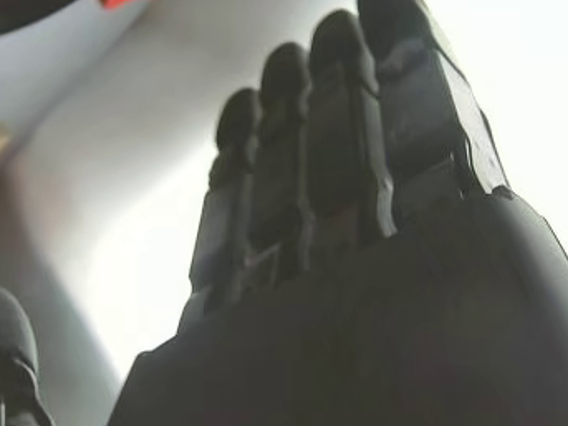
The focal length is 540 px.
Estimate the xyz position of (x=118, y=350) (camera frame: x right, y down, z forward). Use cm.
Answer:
(-17.4, 14.4, 56.4)

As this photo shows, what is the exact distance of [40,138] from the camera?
0.477 metres

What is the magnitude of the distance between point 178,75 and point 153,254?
174 mm

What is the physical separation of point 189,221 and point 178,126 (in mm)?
87

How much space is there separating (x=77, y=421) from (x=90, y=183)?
1.037ft

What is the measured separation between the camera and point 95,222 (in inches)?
19.77

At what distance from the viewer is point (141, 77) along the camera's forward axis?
0.423m

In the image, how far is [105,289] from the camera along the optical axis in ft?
1.756

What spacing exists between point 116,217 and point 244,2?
0.752ft

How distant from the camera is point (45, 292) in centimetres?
56.1

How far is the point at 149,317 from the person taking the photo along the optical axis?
0.535m

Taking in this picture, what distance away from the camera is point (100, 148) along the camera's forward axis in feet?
1.521

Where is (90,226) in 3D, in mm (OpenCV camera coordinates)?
(-184, 13, 505)

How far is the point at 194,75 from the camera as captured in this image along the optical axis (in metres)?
0.412

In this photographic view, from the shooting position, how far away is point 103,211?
0.493 meters

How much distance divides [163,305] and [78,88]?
21.8cm

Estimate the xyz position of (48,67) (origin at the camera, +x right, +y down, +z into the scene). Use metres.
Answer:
(-0.170, -0.106, 0.381)
